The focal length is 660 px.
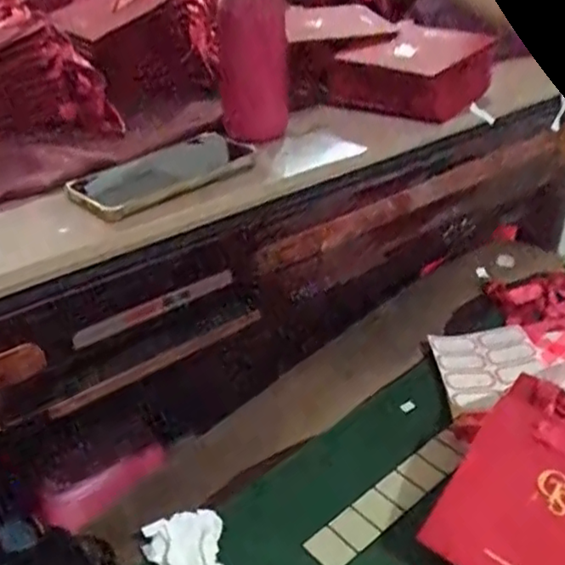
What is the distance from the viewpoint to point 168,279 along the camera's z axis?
1.724ft

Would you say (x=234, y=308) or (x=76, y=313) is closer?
(x=76, y=313)

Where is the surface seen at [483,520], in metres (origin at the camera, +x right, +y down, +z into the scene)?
(0.153, 0.181, 0.499)

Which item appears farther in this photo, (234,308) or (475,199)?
(475,199)

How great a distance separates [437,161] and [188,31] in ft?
1.077

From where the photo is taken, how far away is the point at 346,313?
2.339 ft

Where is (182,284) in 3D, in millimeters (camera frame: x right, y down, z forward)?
(-82, 1, 534)

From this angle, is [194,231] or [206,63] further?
[206,63]

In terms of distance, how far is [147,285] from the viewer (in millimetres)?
516

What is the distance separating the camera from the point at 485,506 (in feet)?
1.648

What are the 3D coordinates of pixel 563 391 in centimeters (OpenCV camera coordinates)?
(23.6, 9.1, 55.0)

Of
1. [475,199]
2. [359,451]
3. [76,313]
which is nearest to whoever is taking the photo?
[76,313]

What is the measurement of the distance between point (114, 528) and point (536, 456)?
1.586 ft

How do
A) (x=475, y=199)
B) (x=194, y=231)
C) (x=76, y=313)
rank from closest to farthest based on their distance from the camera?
(x=76, y=313), (x=194, y=231), (x=475, y=199)

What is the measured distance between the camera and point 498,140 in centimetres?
71.6

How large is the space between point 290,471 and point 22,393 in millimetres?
256

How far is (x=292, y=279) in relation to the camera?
0.604 metres

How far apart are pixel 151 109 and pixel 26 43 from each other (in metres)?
0.188

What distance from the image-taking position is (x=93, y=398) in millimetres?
524

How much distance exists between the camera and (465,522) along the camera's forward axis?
0.500 m

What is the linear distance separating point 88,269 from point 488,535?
360mm

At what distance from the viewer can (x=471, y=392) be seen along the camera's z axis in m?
0.690

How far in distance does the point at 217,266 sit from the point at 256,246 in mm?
38
